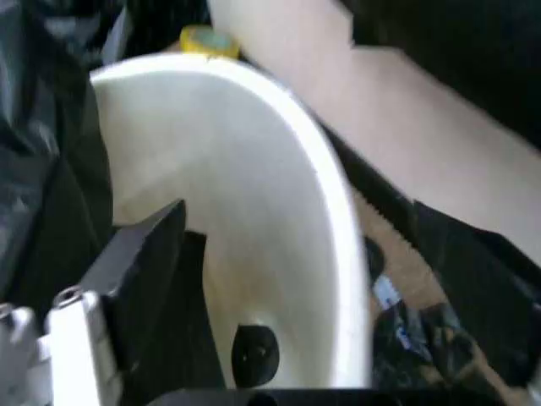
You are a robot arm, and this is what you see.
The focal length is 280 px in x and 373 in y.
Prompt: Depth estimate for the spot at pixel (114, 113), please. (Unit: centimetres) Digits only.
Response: 19.9

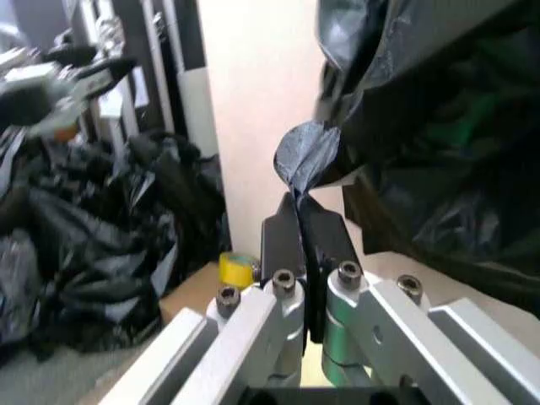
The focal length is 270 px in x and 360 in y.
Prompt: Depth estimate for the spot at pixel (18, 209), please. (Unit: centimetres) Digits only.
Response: 74.5

